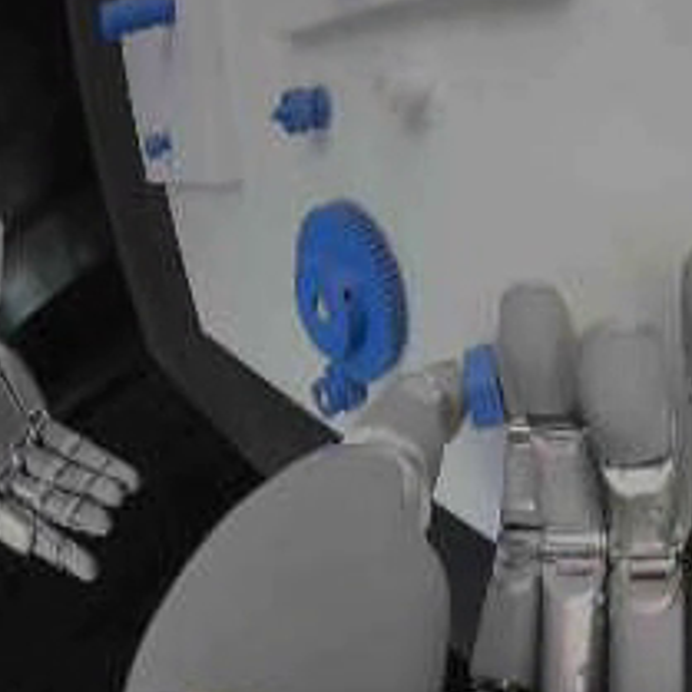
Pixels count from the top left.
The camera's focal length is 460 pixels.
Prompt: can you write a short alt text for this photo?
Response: a grey robotic hand holds a small blue part over a pale surface with other blue parts on it.

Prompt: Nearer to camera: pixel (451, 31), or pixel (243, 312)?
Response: pixel (451, 31)

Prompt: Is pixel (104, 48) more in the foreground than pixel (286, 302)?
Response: no

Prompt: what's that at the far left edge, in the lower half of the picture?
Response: another robotic hand

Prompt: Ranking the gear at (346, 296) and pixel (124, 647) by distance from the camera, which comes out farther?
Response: pixel (124, 647)

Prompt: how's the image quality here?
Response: blurry and low-res

